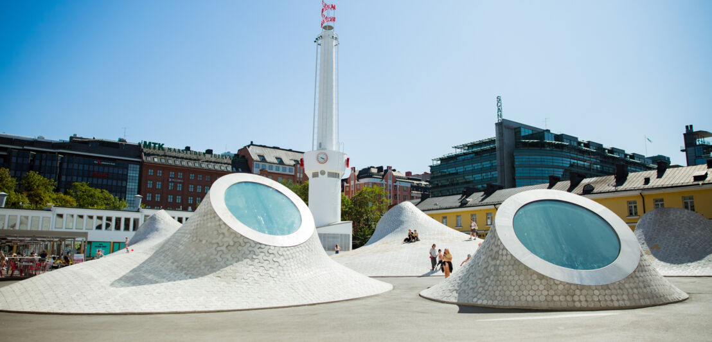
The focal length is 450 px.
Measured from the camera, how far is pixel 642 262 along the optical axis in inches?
518

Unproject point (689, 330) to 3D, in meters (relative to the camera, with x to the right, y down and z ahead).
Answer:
(6.53, 3.12, 8.85)

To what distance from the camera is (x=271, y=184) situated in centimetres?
1892

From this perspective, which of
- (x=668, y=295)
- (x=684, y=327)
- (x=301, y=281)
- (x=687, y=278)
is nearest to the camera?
(x=684, y=327)

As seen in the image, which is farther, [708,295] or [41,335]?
[708,295]

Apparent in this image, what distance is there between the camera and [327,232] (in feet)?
158

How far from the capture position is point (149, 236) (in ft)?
133

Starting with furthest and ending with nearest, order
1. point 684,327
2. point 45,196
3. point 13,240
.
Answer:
point 45,196 → point 13,240 → point 684,327

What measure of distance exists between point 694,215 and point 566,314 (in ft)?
78.1

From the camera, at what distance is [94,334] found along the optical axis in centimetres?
939

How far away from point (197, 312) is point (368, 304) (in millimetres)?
5119

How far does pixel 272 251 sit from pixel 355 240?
199ft

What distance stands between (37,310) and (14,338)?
4.18 m

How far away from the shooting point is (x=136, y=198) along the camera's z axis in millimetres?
63969

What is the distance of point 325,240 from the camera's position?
47875 mm

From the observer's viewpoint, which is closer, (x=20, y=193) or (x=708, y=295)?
(x=708, y=295)

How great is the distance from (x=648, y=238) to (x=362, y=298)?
22.8 metres

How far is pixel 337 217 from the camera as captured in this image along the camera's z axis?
51.9 meters

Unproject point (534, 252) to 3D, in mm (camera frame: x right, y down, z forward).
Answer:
(5170, 2357, 13086)

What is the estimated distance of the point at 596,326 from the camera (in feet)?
31.0

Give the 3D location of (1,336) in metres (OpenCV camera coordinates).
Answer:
(-7.18, 3.35, 9.14)

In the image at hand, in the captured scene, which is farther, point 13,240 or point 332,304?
point 13,240

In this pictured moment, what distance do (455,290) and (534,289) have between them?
2.61 meters
